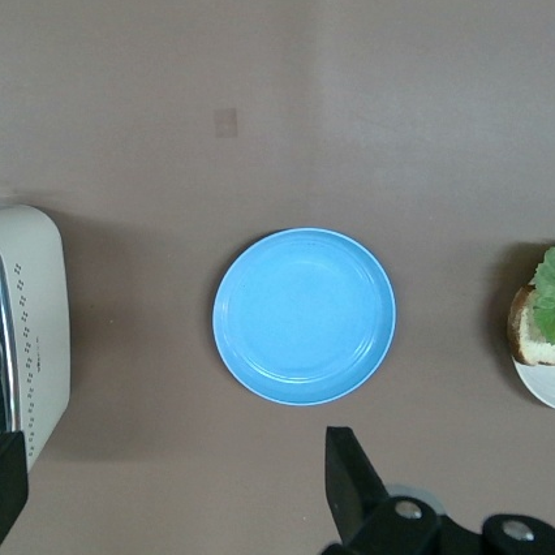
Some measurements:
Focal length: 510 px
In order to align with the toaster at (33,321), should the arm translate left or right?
Left.
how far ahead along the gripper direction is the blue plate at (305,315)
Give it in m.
0.394 meters.
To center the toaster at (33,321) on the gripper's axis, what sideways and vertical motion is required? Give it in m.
0.141 meters to the left, 0.023 meters down.
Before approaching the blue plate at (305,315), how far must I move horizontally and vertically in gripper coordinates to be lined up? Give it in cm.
11.4 centimeters to the right, 4.8 centimeters down.
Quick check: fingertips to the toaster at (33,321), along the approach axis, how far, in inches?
10.3 inches.
